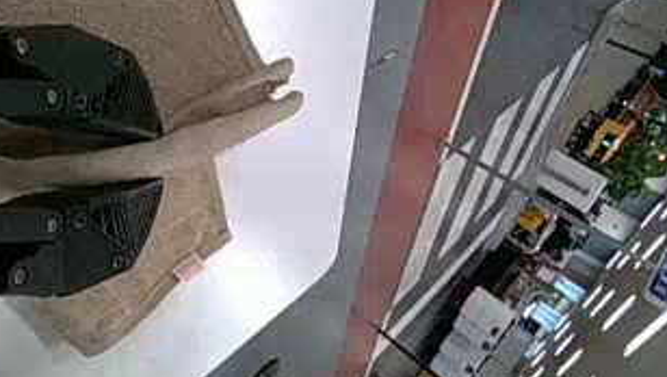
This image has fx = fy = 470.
* **the spot at pixel x=406, y=222 depth (m):** 4.10
* **farther object (the spot at pixel x=315, y=297 | the spot at pixel x=260, y=92):** spot at pixel x=315, y=297
* **distance between the spot at pixel x=68, y=178 and the spot at pixel x=416, y=40 (m):** 2.33
* **the spot at pixel x=416, y=40 camera distance (m):** 2.39
